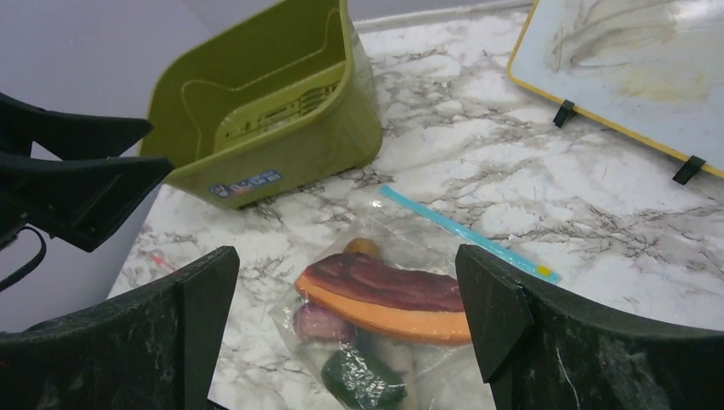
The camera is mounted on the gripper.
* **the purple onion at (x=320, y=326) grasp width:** 1.5 inches
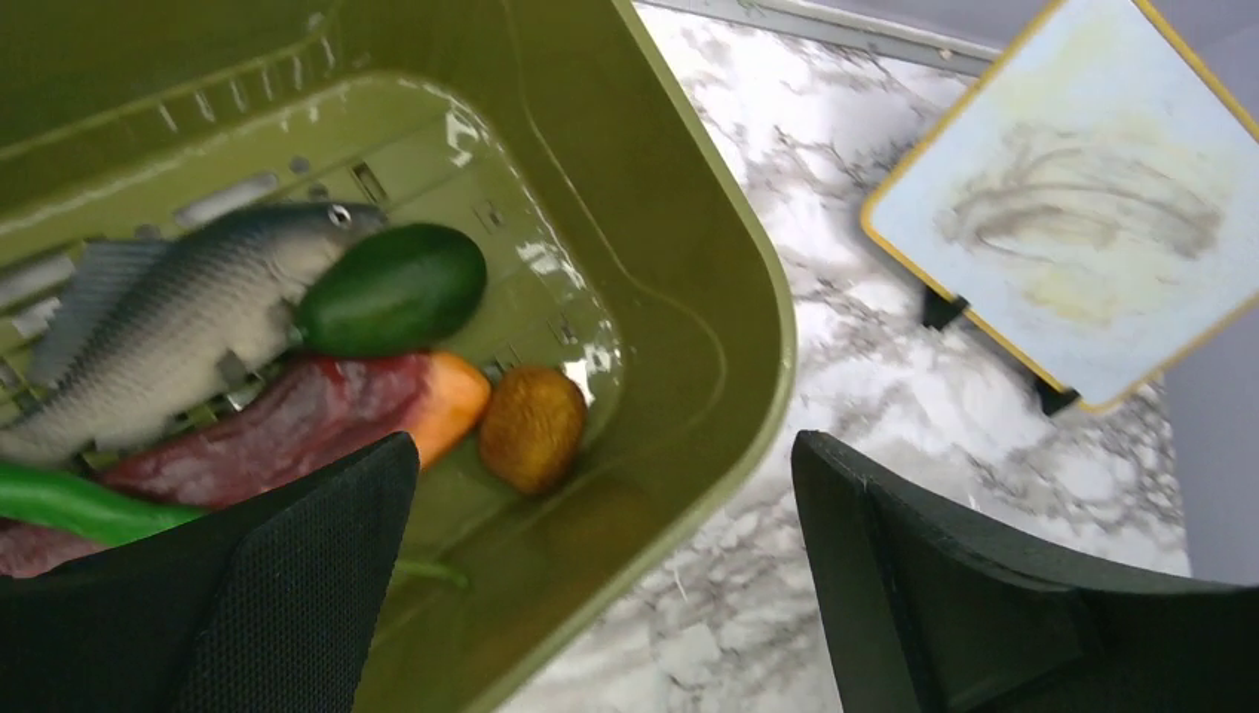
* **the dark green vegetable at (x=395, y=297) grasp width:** 2.2 inches
